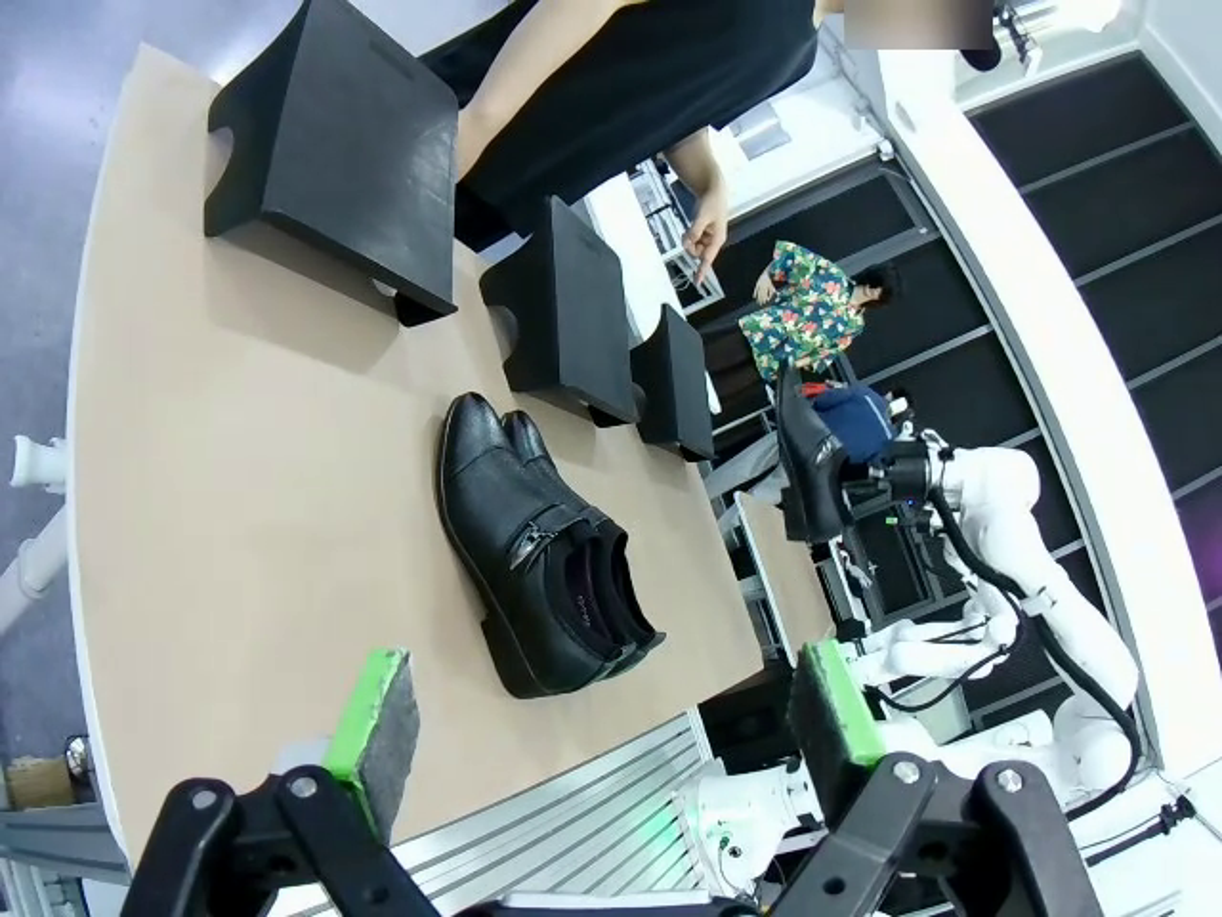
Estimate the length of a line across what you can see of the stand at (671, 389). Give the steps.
Physical size ≈ 25.6 cm
Endpoints: (663, 306), (678, 451)
Size in the image = sqrt((678 - 663)^2 + (451 - 306)^2) = 146 px
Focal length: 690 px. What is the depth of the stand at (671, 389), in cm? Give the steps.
Depth = focal length * physical size / size in the image = 690 * 25.6 / 146 = 121.0 cm
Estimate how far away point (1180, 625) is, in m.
3.131
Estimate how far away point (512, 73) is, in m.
0.780
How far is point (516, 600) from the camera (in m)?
0.516
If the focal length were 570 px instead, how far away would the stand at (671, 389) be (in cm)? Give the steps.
Depth = focal length * physical size / size in the image = 570 * 25.6 / 146 = 99.9 cm
